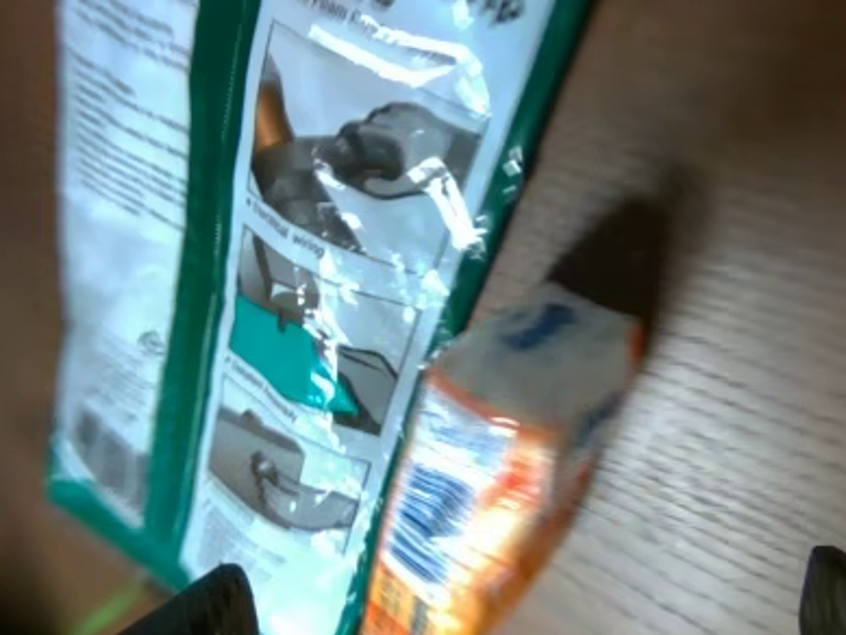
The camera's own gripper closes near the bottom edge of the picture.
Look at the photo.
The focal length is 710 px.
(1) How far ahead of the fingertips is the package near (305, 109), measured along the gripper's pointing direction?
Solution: about 3.4 inches
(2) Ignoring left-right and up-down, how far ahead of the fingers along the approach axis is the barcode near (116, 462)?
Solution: about 5.2 inches
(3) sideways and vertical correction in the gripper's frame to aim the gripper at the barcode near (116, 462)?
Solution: 5.4 inches to the left, 2.4 inches down
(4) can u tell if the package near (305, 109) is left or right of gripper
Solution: left
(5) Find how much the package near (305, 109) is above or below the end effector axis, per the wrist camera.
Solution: 2.3 inches up
